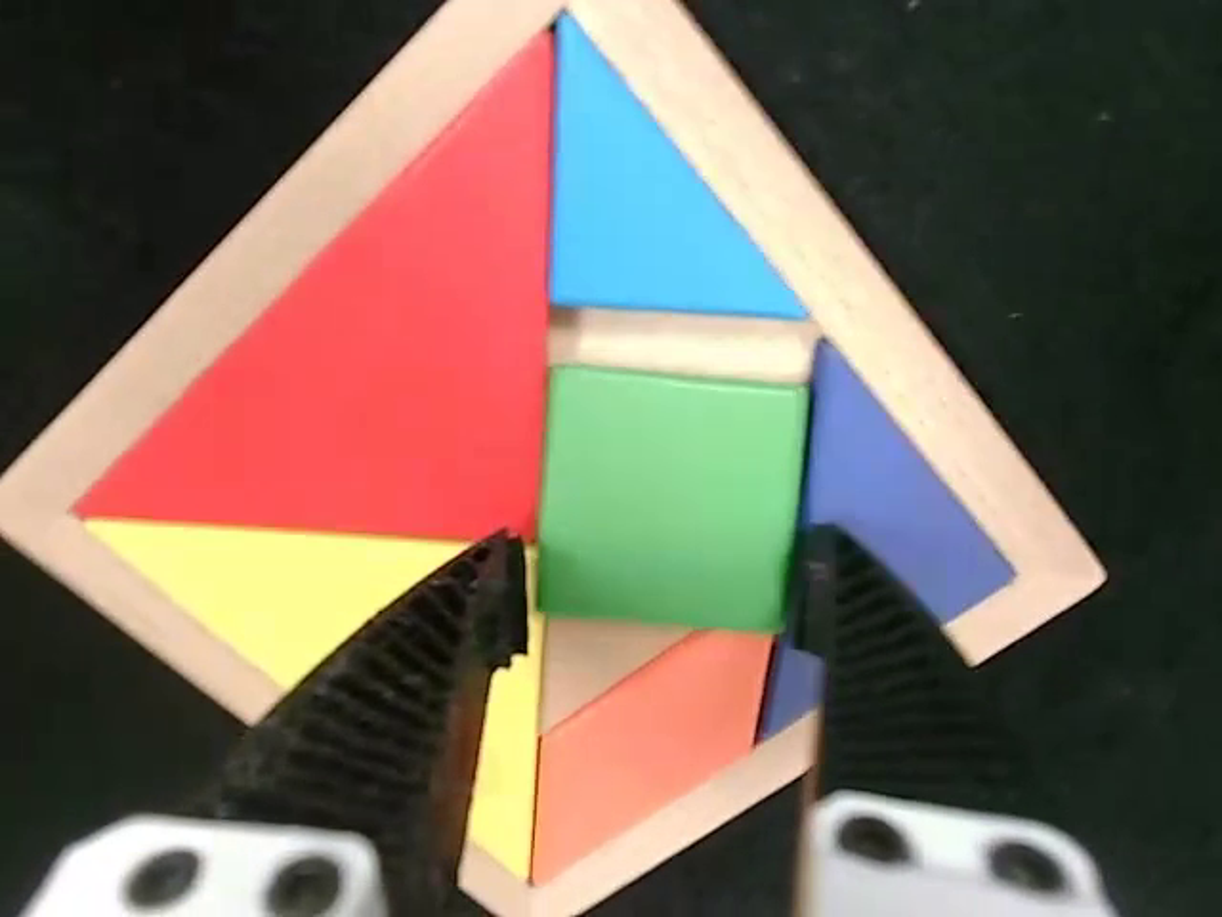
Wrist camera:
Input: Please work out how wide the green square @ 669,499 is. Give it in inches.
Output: The physical width of the green square @ 669,499 comes out to 1.5 in.
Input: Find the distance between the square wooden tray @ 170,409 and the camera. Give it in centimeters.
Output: From the viewpoint of this photo, the square wooden tray @ 170,409 is 12.6 cm away.
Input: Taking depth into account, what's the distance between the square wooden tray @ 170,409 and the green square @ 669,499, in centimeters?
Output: The vector from the square wooden tray @ 170,409 to the green square @ 669,499 has a length of 7.3 cm.
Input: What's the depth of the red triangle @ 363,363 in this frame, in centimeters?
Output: The z-distance from the camera to the red triangle @ 363,363 is 12.3 cm.
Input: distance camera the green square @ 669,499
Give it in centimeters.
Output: The estimated depth of the green square @ 669,499 from the camera is 12.9 cm.
